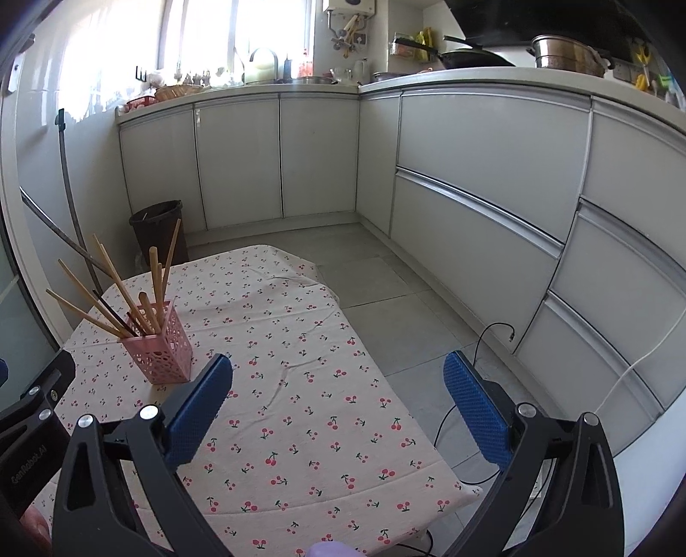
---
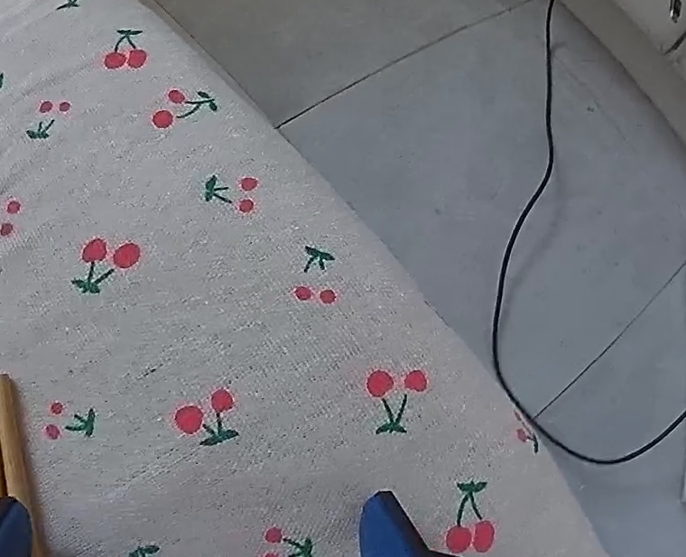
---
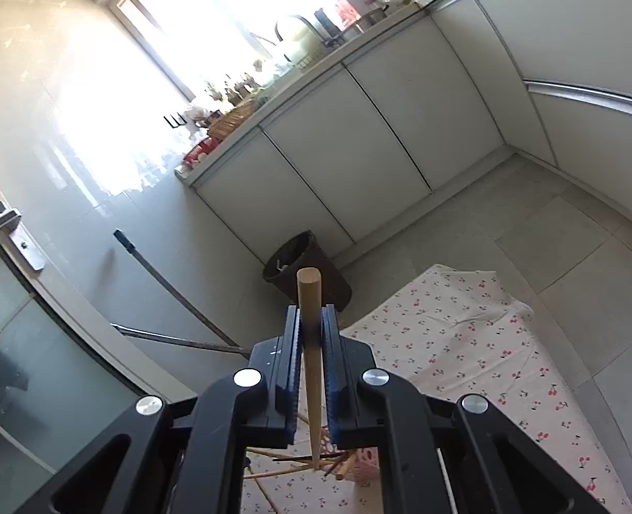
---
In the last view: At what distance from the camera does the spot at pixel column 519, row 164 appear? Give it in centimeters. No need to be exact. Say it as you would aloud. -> One hundred ten centimetres.
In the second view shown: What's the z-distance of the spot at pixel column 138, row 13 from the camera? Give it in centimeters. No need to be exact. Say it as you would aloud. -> Fifteen centimetres.
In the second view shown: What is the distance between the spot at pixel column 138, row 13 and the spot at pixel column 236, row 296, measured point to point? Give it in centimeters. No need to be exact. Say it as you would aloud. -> Ten centimetres.
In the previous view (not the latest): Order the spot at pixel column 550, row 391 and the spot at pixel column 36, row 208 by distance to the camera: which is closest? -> The spot at pixel column 36, row 208.
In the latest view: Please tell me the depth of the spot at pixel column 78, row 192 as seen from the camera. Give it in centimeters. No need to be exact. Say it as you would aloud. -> Seventy-three centimetres.
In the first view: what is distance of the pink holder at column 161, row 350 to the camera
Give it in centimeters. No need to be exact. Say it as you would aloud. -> Twenty-seven centimetres.
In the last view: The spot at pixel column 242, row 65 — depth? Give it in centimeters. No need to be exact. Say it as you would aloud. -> One hundred fifty-four centimetres.
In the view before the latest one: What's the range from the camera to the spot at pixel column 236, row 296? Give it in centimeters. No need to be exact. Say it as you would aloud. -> Thirteen centimetres.
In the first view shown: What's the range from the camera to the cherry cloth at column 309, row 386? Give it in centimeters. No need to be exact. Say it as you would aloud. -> Thirty-three centimetres.
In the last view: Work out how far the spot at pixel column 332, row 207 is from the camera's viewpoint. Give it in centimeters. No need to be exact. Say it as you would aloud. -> One hundred thirty-one centimetres.
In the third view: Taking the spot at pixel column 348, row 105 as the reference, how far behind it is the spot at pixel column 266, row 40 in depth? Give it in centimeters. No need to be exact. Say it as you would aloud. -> Thirty-one centimetres.
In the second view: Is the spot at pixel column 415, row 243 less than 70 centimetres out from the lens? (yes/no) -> Yes.
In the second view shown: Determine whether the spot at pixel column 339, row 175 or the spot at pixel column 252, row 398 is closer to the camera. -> The spot at pixel column 252, row 398.
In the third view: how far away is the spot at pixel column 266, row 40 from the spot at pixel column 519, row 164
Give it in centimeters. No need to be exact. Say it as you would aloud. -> One hundred forty centimetres.
